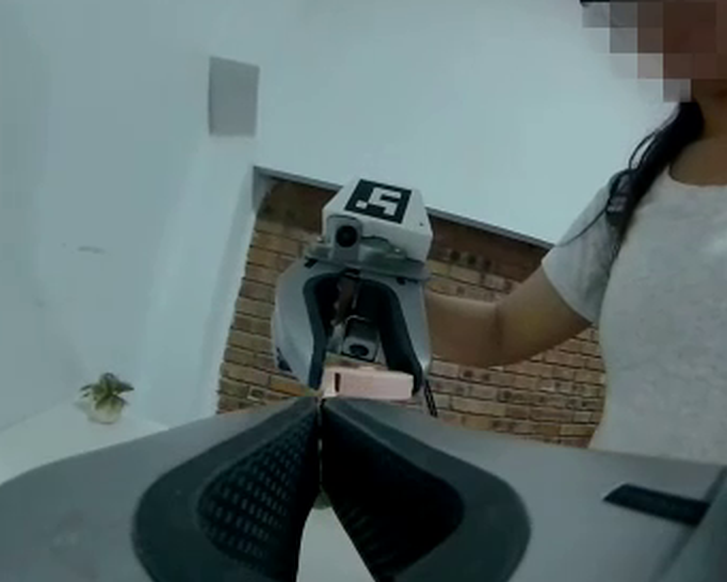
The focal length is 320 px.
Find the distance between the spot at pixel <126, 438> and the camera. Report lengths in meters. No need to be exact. 0.45
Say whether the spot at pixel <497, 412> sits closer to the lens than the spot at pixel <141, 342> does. no
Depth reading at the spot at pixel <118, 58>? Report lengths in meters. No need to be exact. 0.34
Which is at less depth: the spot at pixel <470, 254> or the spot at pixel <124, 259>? spot at pixel <124, 259>
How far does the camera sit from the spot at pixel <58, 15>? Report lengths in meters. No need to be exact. 0.20
